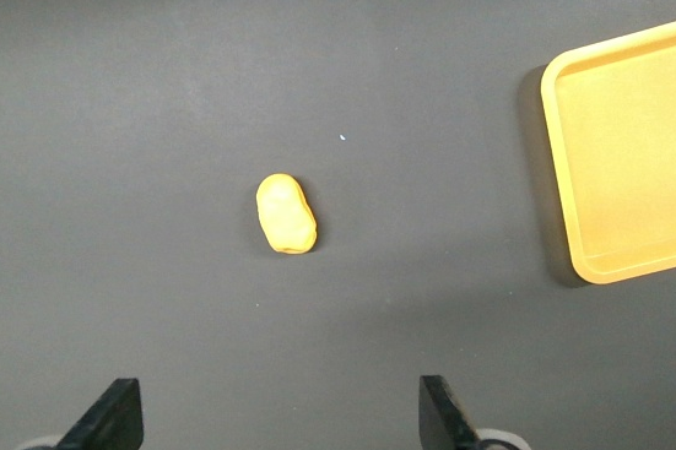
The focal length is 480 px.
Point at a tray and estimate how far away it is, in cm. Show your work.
Position in the image: (622, 95)
Endpoints: (618, 38), (657, 270)
Size in pixels = sqrt((657 - 618)**2 + (270 - 38)**2) = 235 px
Real size ~ 26.1 cm
Depth = focal length * real size / size in pixels = 480 * 26.1 / 235 = 53.3 cm
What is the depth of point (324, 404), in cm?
60.0
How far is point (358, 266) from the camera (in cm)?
57.0
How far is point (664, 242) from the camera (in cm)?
55.1
